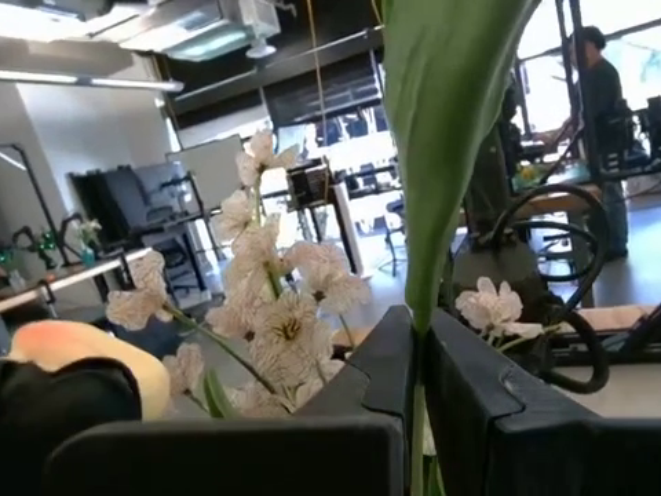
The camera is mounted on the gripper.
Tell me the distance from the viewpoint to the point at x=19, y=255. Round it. The depth is 357 centimeters.
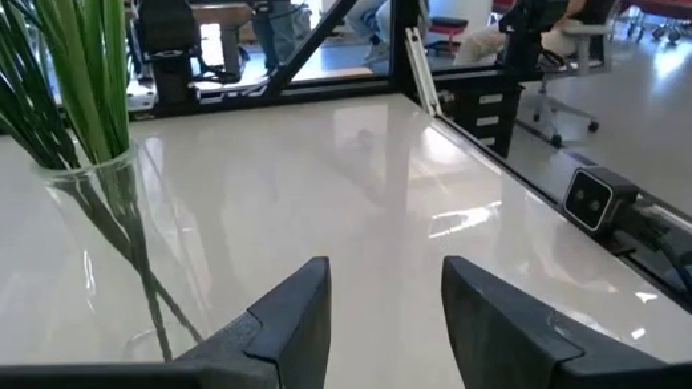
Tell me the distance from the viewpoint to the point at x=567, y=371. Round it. The depth is 6 centimeters.
